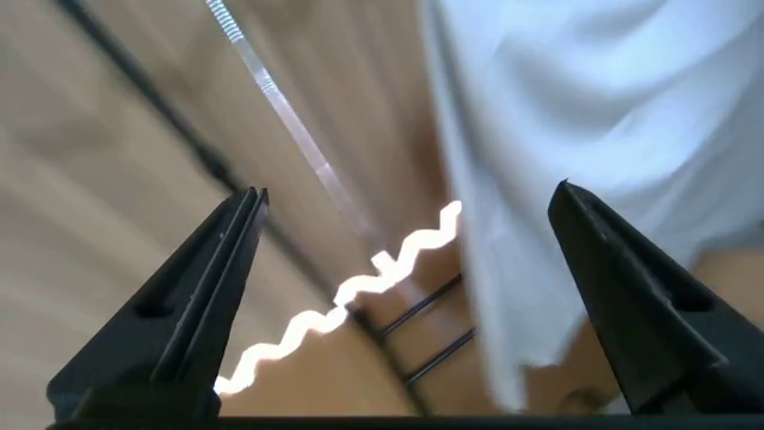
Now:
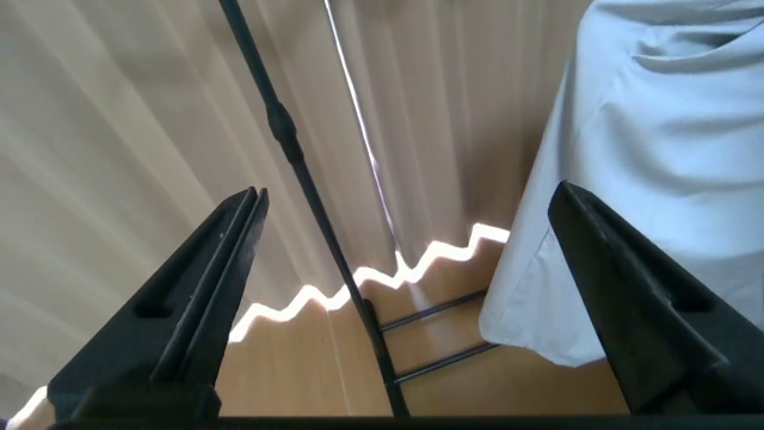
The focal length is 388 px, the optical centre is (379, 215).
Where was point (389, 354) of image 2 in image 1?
[396, 357]
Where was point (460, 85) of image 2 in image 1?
[389, 75]
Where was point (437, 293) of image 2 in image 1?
[428, 282]
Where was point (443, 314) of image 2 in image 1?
[439, 301]
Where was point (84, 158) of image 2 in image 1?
[19, 251]
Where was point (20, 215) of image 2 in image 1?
out of view
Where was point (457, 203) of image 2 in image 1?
[417, 187]
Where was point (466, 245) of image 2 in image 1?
[438, 228]
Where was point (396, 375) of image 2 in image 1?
[408, 375]
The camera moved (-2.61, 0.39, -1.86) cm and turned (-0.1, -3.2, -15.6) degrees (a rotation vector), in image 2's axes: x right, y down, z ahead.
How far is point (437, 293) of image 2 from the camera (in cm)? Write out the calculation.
In image 1: (428, 282)
Lens distortion: small
With the camera's turn undone = (428, 282) rotated by (0.1, 3.2, 15.6) degrees = (430, 296)
Shift in x = 430 − 437 = -7 px, too small to triangulate
Estimated depth ≈ 115.5 cm
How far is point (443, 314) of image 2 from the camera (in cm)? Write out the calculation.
In image 1: (439, 301)
Lens distortion: small
With the camera's turn undone = (439, 301) rotated by (0.1, 3.2, 15.6) degrees = (436, 317)
Shift in x = 436 − 443 = -7 px, too small to triangulate
Estimated depth ≈ 110.7 cm
